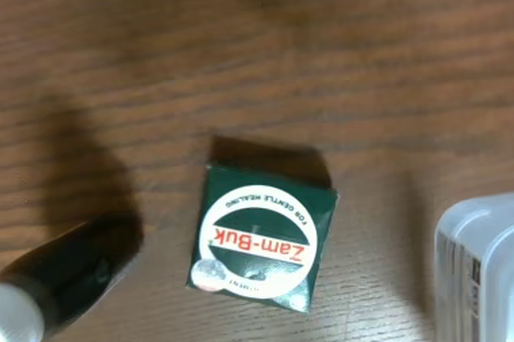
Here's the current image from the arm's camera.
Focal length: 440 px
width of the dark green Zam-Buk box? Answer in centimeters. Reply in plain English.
The span of the dark green Zam-Buk box from edge to edge is 6.0cm.

